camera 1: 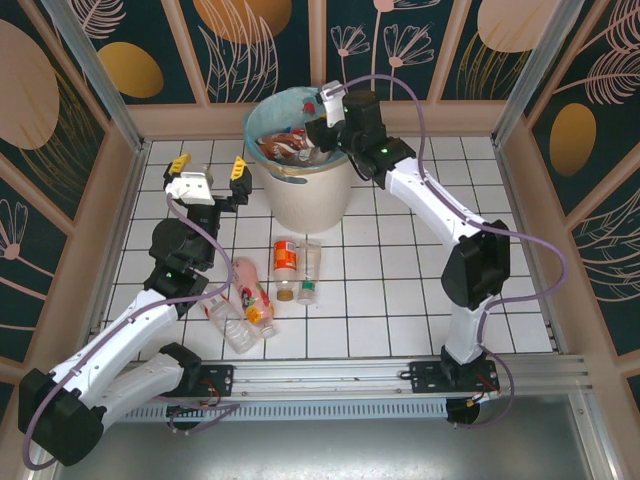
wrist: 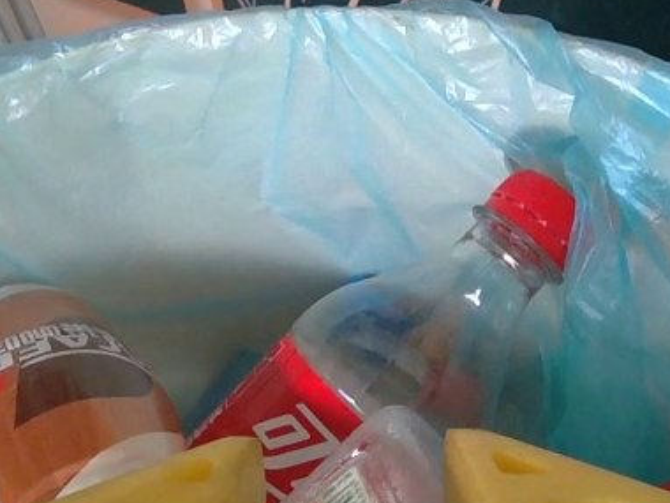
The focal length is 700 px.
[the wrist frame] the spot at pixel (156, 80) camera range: 196 mm
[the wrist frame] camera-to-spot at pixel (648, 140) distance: 161 mm
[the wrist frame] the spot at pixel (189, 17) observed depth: 196 mm
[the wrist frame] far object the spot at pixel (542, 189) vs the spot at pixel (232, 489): the spot at pixel (542, 189)
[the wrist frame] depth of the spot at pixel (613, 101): 164 mm
